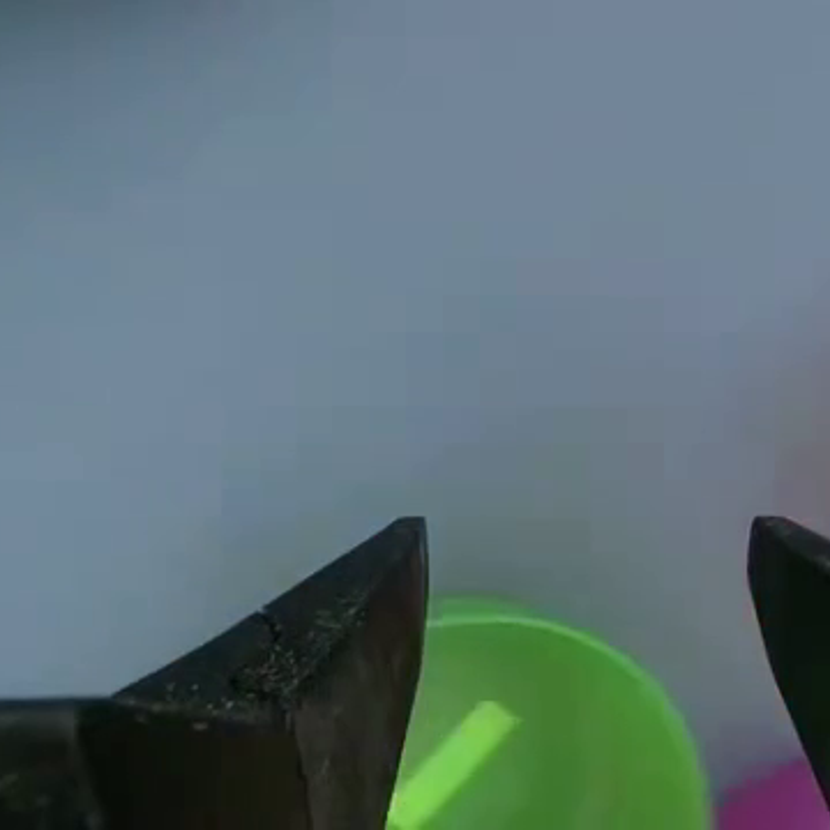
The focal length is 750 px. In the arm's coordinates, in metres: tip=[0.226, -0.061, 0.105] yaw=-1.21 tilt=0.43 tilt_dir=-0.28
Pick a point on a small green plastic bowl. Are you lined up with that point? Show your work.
Small green plastic bowl: at (549, 748)
Spot straight below the gripper: (458, 489)
Error right in the picture: about 0.027 m
Error up in the picture: about -0.078 m
Picture right, in the arm's axes = (cos(yaw), sin(yaw)) = (cos(-1.21), sin(-1.21)) = (0.353, -0.936)
Picture up, in the arm's axes = (-sin(yaw), cos(yaw)) = (0.936, 0.353)
Move = error right * picture right + error up * picture up = 0.027 * (0.353, -0.936) + (-0.078) * (0.936, 0.353) = (-0.063, -0.053) m
Target = tip + move = (0.226, -0.061) + (-0.063, -0.053) = (0.163, -0.114) m
Distance to move = sqrt((-0.063)^2 + (-0.053)^2) = 0.082 m
Lined up (within 0.02 m)? 0.082 >= 0.02, so no
